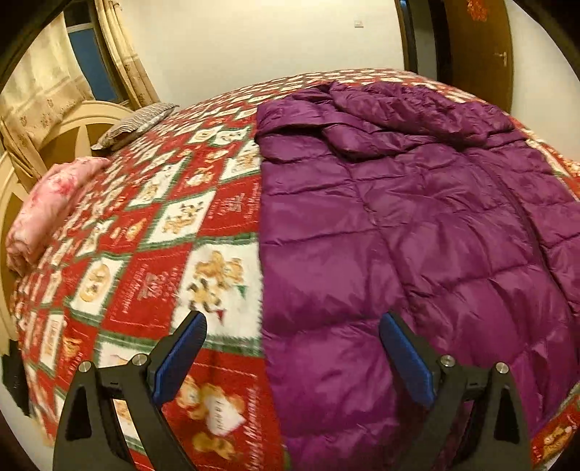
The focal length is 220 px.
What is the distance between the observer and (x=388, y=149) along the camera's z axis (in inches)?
7.58

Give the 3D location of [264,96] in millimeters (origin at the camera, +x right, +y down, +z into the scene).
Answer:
(-96, -536, 641)

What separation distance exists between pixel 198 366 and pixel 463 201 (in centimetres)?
22.6

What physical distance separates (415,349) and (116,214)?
412 millimetres

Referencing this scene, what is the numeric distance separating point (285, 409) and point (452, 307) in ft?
0.338

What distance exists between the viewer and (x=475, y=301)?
0.298ft

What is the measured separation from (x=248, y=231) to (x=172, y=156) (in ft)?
1.202

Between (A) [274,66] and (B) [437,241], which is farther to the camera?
(A) [274,66]

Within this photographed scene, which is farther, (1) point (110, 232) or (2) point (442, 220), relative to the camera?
(1) point (110, 232)

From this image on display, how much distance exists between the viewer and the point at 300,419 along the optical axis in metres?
0.086

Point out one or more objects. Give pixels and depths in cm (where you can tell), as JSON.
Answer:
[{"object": "cream headboard", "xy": [72, 123]}, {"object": "pink folded blanket", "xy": [47, 210]}, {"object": "brown door", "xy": [478, 47]}, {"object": "striped pillow", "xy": [137, 123], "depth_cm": 92.7}]

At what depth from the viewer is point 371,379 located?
8.7 cm

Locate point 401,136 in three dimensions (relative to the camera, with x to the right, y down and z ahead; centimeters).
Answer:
(12.5, -13.0, 20.9)

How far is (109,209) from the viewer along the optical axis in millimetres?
313

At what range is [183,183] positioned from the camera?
0.290 metres

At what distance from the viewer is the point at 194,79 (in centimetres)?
155.7

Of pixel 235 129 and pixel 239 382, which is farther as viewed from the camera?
pixel 235 129

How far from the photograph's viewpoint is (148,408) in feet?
0.136
